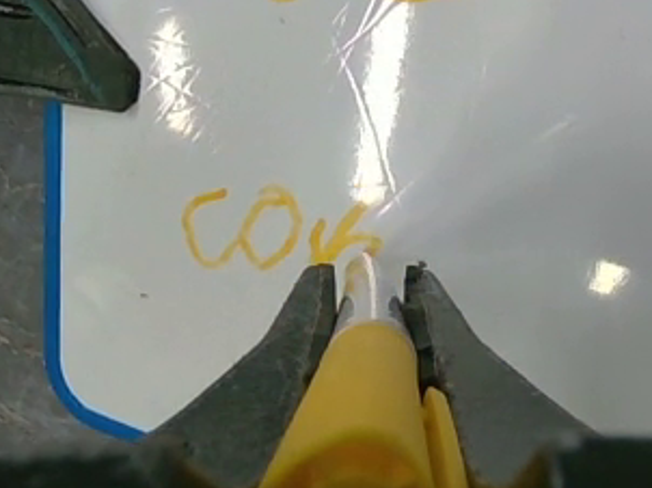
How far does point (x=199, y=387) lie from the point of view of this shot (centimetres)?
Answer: Point (x=199, y=387) sits about 25.8 centimetres away.
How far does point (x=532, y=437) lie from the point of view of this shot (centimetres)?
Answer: Point (x=532, y=437) sits about 7.9 centimetres away.
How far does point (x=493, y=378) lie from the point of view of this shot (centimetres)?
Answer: Point (x=493, y=378) sits about 9.7 centimetres away.
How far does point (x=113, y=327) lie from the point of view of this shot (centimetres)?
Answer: Point (x=113, y=327) sits about 26.8 centimetres away.
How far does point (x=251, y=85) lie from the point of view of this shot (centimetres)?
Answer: Point (x=251, y=85) sits about 22.2 centimetres away.
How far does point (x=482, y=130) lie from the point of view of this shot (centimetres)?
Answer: Point (x=482, y=130) sits about 19.7 centimetres away.
